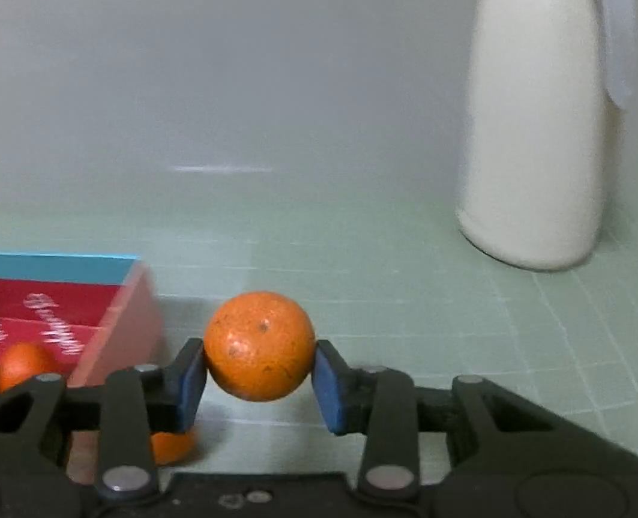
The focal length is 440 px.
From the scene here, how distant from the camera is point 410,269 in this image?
12.74 inches

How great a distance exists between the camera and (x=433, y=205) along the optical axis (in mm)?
411

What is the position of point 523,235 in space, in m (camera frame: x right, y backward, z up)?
(0.152, -0.306, 0.016)

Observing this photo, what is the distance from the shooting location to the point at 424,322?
0.276 m

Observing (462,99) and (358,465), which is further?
(462,99)

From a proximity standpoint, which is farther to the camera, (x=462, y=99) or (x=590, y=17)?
(x=462, y=99)

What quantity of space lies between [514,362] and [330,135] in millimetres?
268

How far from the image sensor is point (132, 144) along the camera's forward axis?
428 mm

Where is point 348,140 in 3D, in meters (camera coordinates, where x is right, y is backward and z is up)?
(0.029, -0.414, 0.112)

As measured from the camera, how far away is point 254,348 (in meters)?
0.125

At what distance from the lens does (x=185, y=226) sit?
0.387 meters

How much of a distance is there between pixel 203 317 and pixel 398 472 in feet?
0.778

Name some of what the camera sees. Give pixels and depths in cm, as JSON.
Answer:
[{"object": "white jug", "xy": [541, 125], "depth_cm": 26.3}, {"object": "red box", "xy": [118, 317], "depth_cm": 19.6}, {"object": "table", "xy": [391, 269], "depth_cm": 32.4}, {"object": "loose orange", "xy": [175, 446], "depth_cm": 17.8}]

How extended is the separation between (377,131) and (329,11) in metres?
0.120

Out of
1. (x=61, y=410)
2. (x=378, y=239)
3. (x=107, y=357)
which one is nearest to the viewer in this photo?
(x=61, y=410)

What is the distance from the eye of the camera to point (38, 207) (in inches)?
18.66

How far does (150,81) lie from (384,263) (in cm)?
28.2

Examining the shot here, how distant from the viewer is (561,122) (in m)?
0.255
